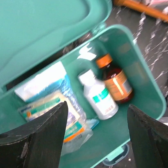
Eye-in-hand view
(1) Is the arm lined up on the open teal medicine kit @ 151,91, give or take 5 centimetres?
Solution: No
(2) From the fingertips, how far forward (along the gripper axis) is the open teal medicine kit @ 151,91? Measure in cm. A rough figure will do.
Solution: 8 centimetres
